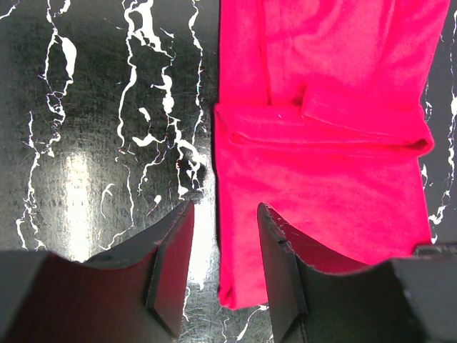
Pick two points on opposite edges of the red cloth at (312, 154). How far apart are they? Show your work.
Actual span ~ 17.1 cm
Opposite edges: (216, 154), (423, 154)
Span in the image = 423 - 216 = 207 px
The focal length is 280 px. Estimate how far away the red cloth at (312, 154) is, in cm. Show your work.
Depth = focal length * actual span / span in the image = 280 * 17.1 / 207 = 23.1 cm
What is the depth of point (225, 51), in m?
0.220
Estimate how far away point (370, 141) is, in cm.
22.6
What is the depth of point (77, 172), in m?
0.208
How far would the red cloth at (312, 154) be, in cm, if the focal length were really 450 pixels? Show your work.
Depth = focal length * actual span / span in the image = 450 * 17.1 / 207 = 37.2 cm
